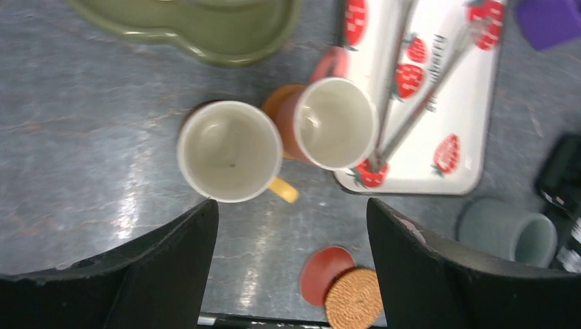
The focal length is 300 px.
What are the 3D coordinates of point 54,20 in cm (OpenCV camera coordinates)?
(-22.4, -13.4, 27.2)

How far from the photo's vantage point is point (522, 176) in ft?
1.692

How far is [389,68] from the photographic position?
15.54 inches

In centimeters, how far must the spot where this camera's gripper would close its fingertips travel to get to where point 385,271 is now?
5.5

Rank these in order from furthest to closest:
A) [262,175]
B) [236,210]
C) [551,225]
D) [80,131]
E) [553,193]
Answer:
[553,193]
[551,225]
[236,210]
[80,131]
[262,175]

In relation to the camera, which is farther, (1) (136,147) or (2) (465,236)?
(2) (465,236)

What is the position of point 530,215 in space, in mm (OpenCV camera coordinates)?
(330, 70, 410)

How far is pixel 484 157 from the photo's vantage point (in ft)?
1.568

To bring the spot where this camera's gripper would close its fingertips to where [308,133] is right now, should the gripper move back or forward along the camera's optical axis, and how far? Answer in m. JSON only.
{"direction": "forward", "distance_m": 0.188}

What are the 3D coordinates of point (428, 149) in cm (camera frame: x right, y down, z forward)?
(19.5, -2.3, 43.3)

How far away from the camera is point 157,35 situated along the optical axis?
0.964ft

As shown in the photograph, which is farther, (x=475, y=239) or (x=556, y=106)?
(x=556, y=106)

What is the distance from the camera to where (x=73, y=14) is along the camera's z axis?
27.6 cm

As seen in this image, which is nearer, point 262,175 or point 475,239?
point 262,175

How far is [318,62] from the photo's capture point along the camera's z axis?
364 millimetres

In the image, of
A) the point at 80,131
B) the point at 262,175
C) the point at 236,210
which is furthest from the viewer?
the point at 236,210

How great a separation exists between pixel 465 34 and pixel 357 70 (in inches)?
7.55

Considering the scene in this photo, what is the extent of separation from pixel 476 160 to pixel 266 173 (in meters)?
0.367

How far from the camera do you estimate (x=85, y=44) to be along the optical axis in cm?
28.2

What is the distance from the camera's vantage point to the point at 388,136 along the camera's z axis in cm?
40.6

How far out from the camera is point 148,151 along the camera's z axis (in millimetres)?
312

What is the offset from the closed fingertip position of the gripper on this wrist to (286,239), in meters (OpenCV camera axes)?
(-0.009, 0.076, 0.229)

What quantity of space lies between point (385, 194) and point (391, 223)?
325 millimetres

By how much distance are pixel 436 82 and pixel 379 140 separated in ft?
0.412

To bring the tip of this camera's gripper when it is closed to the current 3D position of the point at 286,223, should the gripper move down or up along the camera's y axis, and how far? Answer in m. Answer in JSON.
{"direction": "down", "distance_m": 0.054}

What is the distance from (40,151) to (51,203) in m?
0.052

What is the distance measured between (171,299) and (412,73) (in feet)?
1.354
